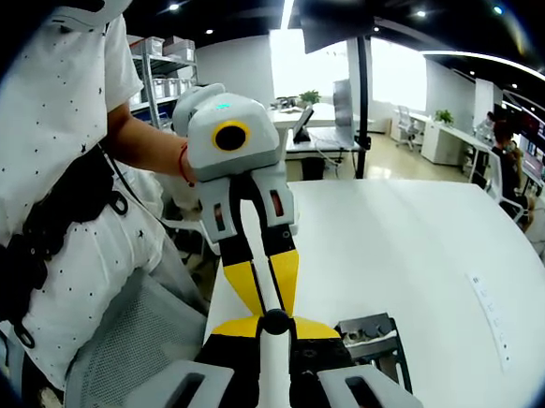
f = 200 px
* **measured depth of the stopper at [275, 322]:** 4.2 inches
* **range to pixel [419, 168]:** 92.9 inches
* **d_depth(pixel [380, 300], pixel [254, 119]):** 6.0 inches
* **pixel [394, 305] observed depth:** 10.9 inches
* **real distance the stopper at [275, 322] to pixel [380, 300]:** 11.3 inches
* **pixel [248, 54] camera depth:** 132.4 inches
